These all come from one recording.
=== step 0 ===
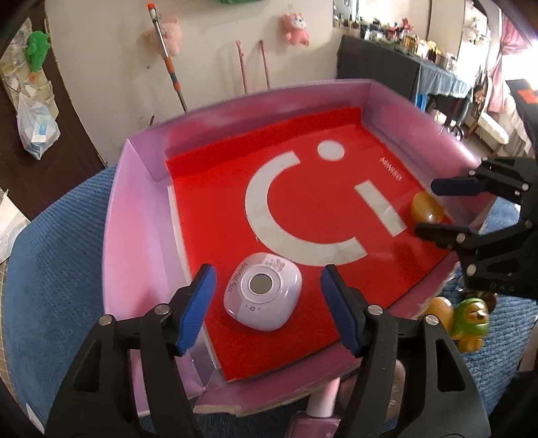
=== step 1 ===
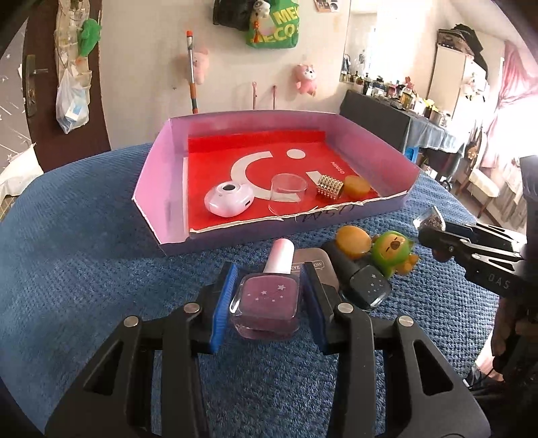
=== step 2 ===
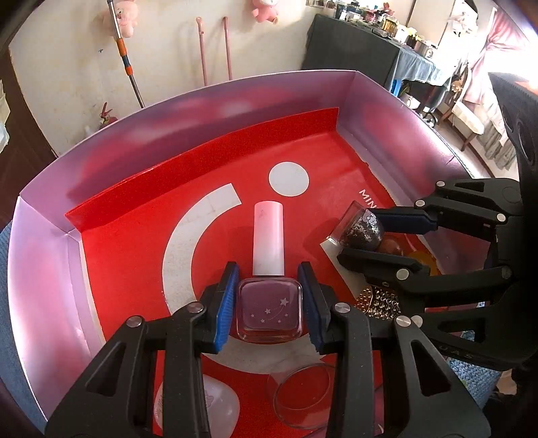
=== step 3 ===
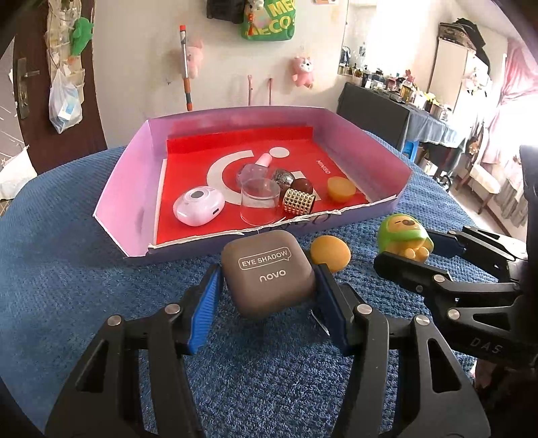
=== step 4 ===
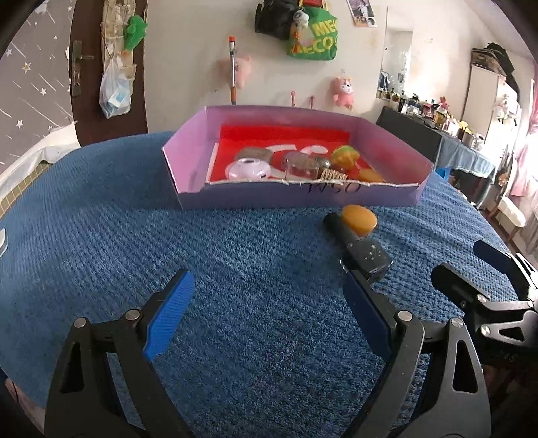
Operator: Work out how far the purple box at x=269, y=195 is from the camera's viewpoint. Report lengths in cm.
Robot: 19.5 cm
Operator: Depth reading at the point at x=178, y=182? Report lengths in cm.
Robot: 19.0 cm
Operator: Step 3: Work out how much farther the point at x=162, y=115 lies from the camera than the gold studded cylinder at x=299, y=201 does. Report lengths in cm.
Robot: 92.1 cm
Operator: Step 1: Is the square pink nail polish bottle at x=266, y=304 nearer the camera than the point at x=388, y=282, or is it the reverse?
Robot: The square pink nail polish bottle at x=266, y=304
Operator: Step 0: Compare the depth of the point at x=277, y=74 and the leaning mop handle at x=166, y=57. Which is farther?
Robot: The point at x=277, y=74
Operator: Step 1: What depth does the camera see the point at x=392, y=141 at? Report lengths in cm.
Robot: 109.4 cm
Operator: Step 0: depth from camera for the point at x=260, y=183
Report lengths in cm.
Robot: 20.0 cm
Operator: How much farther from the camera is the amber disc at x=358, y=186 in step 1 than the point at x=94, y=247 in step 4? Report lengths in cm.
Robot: 10.3 cm
